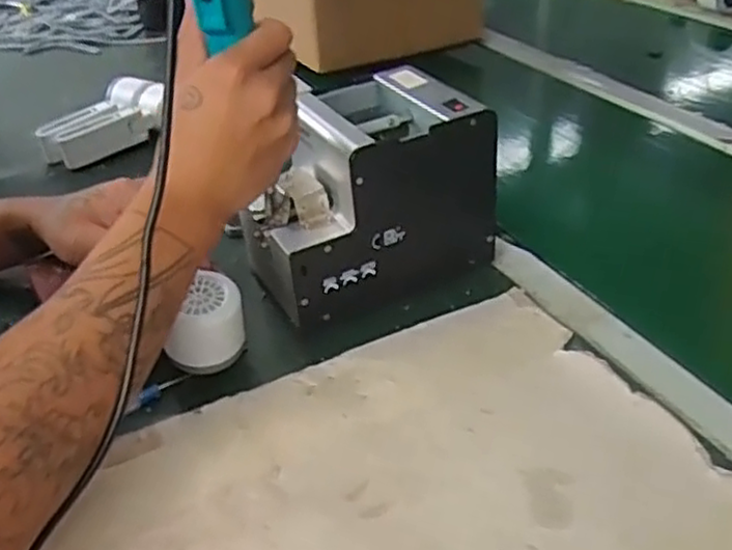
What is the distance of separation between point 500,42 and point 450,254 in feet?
2.155

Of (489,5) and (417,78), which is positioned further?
(489,5)

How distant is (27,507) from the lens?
37.1 centimetres

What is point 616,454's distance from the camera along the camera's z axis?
0.467 m

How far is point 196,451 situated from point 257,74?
247 millimetres

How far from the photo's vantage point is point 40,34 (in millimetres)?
1289

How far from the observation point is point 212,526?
0.440 metres

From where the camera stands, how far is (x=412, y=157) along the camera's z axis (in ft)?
1.789

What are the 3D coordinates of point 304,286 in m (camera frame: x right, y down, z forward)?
(-0.046, 0.009, 0.559)

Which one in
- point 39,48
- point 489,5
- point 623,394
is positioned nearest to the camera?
point 623,394

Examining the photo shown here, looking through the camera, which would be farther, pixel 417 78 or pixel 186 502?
pixel 417 78

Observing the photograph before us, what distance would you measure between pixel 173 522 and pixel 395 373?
0.596 ft

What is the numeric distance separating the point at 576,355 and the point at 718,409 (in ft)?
0.314

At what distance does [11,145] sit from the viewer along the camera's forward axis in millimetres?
924

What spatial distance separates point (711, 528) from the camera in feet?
1.363

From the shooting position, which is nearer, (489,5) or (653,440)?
(653,440)

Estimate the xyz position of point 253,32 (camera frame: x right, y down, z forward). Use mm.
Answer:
(-71, -154, 475)

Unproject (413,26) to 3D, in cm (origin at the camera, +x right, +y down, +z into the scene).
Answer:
(6.5, -34.2, 103.1)

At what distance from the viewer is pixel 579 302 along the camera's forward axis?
586mm

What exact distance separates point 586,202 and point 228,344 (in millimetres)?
1359

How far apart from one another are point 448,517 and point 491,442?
0.217ft

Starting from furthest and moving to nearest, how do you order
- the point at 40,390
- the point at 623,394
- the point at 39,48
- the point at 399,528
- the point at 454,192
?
1. the point at 39,48
2. the point at 454,192
3. the point at 623,394
4. the point at 399,528
5. the point at 40,390

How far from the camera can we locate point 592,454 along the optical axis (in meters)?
0.470
